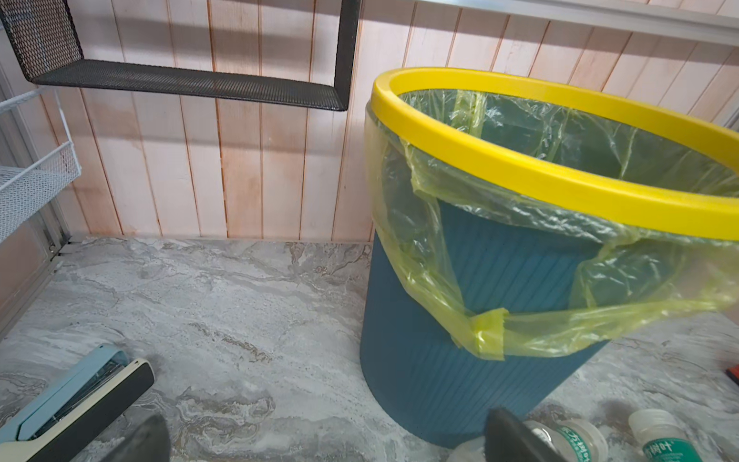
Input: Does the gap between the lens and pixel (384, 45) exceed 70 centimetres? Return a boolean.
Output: false
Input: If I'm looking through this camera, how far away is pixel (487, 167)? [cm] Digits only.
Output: 16.9
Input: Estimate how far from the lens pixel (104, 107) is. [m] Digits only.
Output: 0.432
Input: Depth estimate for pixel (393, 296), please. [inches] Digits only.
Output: 11.1
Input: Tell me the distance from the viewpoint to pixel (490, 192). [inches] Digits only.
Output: 6.6
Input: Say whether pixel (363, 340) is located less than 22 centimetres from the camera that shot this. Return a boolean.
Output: false
